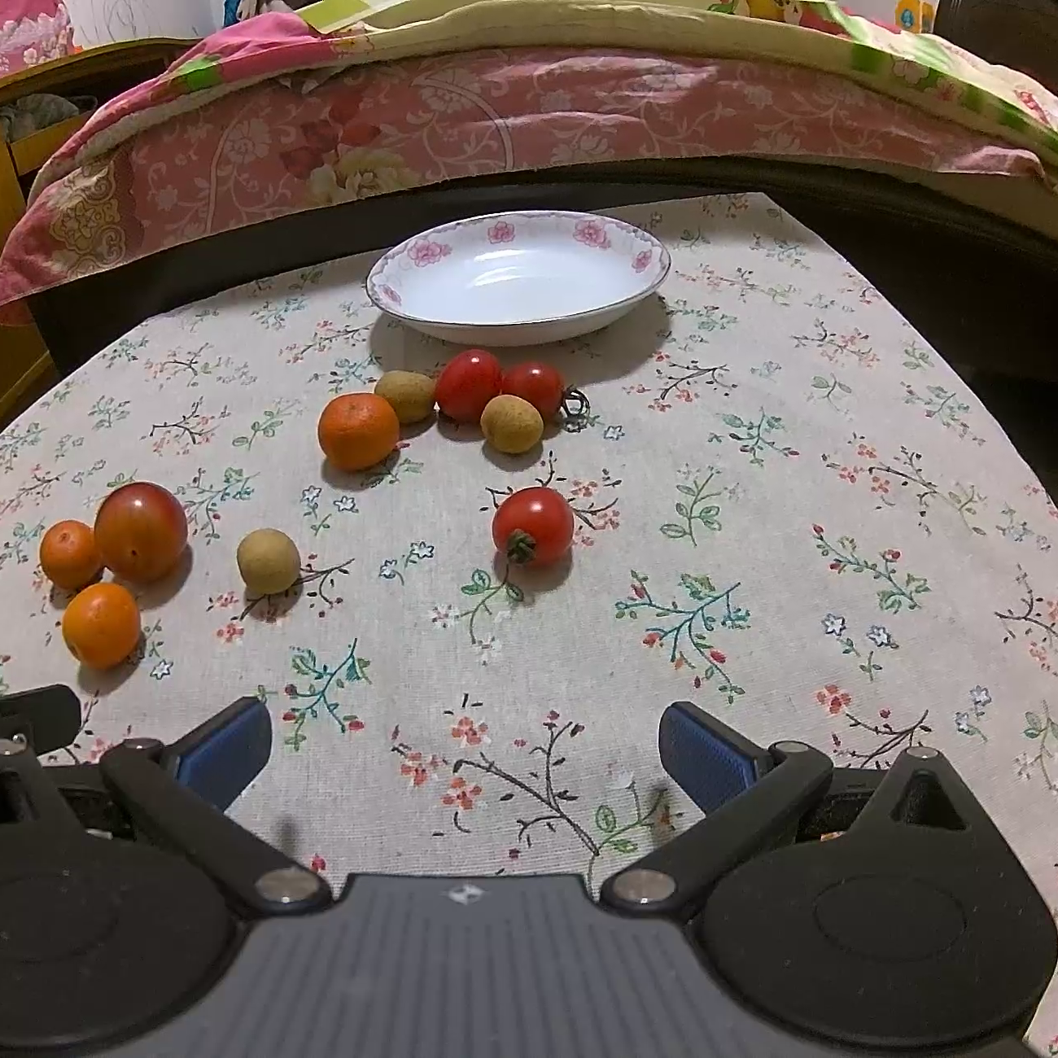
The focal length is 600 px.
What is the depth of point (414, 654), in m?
0.203
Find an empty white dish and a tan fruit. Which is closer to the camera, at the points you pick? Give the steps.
Empty white dish: pixel (622, 305), depth ≈ 27.7 cm
Tan fruit: pixel (269, 561), depth ≈ 21.7 cm
Comparison: 21.7 < 27.7
Closer: tan fruit
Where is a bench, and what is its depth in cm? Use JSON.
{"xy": [824, 487], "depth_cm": 22.5}
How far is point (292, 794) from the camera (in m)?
0.173
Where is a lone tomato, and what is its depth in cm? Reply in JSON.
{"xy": [531, 525], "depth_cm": 20.7}
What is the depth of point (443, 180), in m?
0.389
